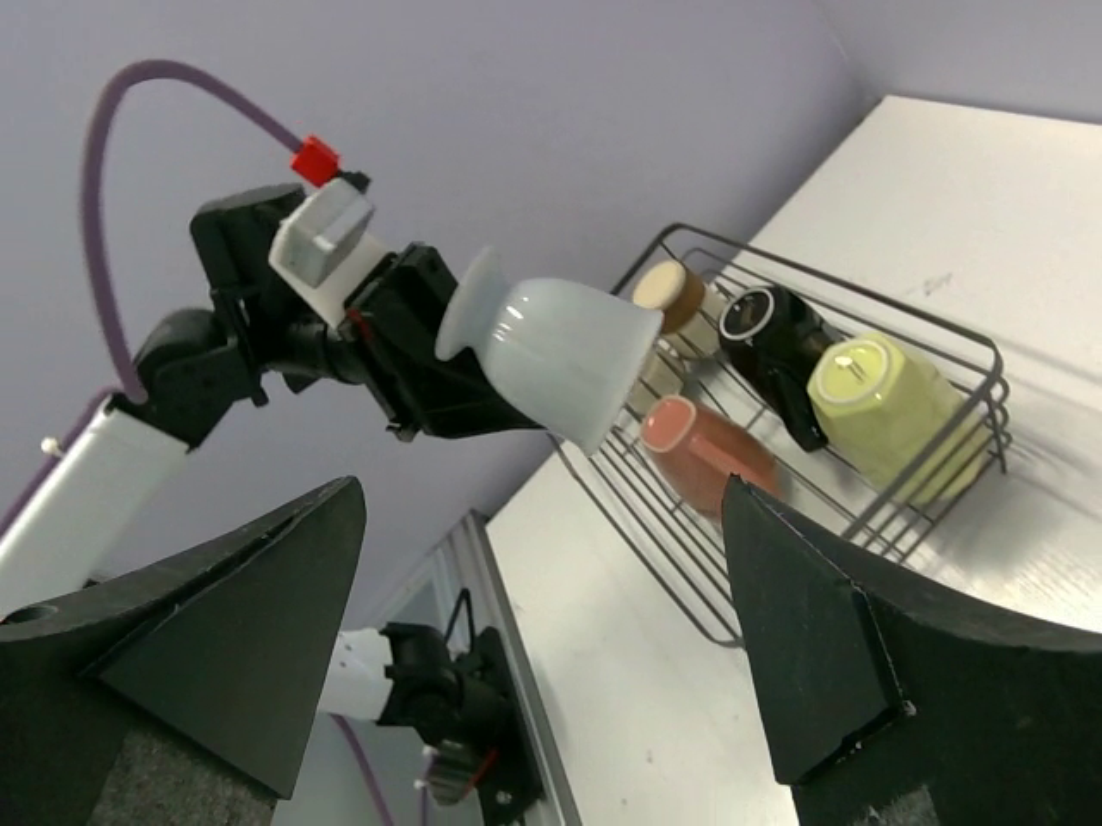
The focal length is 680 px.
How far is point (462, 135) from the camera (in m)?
0.685
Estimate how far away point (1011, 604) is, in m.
0.419
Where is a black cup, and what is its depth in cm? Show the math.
Position in the image: (775, 336)
Edge pixels: (756, 391), (832, 329)
Span in the image = √((832 - 756)² + (391 - 329)²) = 98 px
Real span ≈ 7.5 cm
Distance from the camera = focal length · real span / span in the image = 680 · 7.5 / 98 = 52.0 cm
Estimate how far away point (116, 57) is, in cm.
56.9
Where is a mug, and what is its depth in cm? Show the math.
Position in the image: (698, 448)
Edge pixels: (676, 492), (740, 428)
Span in the image = √((740 - 676)² + (492 - 428)²) = 91 px
Real span ≈ 7.2 cm
Distance from the camera = focal length · real span / span in the image = 680 · 7.2 / 91 = 53.8 cm
